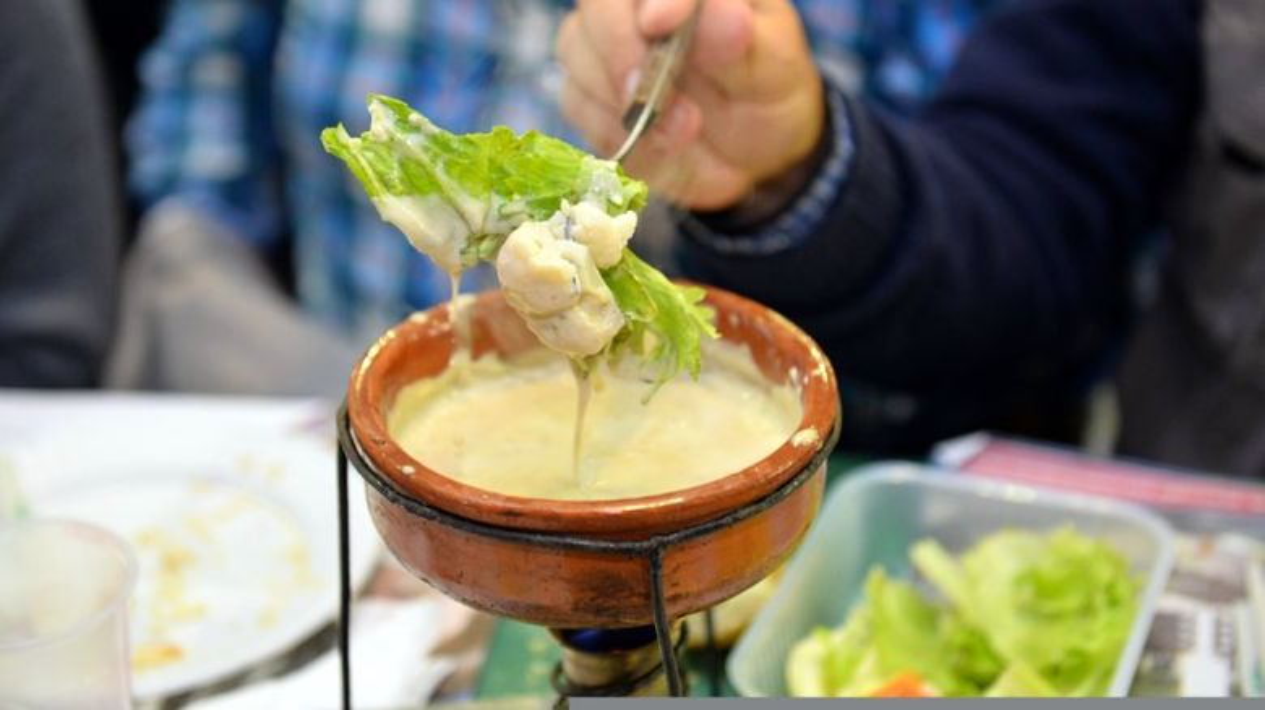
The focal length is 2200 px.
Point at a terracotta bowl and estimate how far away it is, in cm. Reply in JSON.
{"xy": [527, 527], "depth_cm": 58.8}
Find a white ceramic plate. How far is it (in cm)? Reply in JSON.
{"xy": [208, 535], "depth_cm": 89.8}
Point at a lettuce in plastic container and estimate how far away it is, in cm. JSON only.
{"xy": [981, 624], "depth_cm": 80.5}
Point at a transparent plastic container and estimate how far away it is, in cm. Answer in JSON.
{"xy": [944, 519], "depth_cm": 87.6}
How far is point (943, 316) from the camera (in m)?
1.011
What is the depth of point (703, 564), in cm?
59.9
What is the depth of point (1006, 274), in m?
1.038
